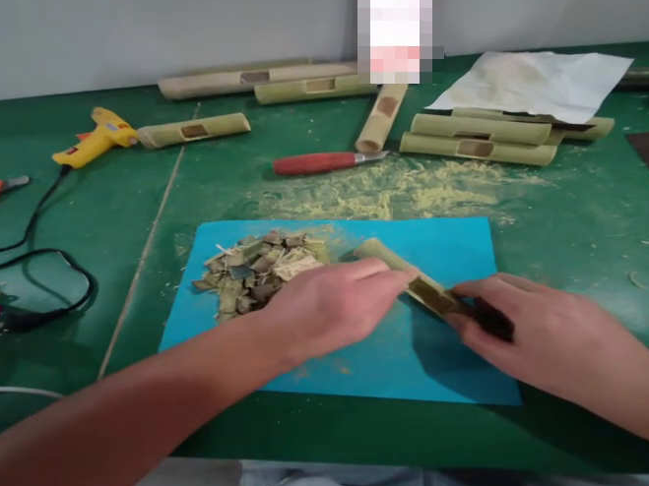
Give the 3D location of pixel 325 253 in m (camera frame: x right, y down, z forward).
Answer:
(0.002, 0.014, 0.312)

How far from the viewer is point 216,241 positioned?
343 millimetres

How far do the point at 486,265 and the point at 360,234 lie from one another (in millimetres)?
123

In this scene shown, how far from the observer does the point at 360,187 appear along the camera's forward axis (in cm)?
35.6

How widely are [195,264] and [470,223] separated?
0.921 ft

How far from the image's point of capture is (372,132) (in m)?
0.374

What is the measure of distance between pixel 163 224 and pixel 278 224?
0.134 m

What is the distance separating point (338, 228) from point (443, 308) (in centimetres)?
14.4

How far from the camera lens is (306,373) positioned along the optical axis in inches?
10.09

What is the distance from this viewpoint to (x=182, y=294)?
1.032 ft

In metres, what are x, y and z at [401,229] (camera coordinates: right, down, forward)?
(0.077, -0.017, 0.318)

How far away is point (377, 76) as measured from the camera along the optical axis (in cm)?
44.9

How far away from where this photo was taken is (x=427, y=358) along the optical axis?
0.811ft

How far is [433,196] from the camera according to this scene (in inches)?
13.17

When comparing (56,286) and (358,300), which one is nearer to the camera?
(358,300)

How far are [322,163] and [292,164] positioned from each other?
32 mm

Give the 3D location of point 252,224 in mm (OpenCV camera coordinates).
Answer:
(-76, -26, 350)

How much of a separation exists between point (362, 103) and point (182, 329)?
0.419 m

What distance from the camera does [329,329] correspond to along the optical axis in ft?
0.680
